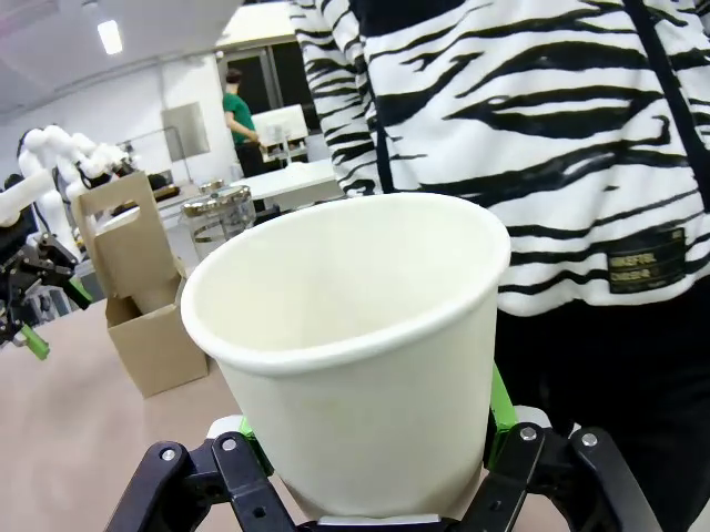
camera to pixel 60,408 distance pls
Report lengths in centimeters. 38.3 centimeters
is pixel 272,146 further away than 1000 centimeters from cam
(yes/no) no
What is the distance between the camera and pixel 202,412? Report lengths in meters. 0.352 meters
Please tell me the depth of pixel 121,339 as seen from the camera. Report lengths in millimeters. 359 millimeters
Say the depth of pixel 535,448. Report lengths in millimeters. 88 millimeters
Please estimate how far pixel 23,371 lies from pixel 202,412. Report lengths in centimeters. 41.2 centimeters
